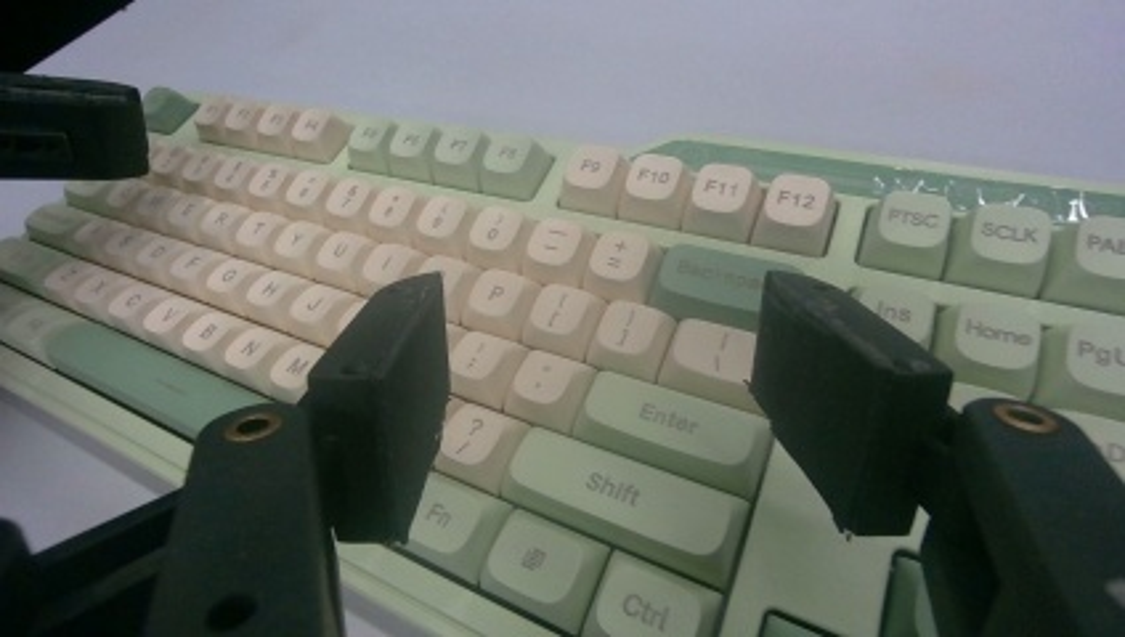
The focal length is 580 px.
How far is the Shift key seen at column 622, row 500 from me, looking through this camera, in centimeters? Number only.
11.7

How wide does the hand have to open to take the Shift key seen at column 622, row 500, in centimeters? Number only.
1.7

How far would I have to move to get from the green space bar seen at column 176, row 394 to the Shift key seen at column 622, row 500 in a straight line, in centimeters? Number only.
12.7

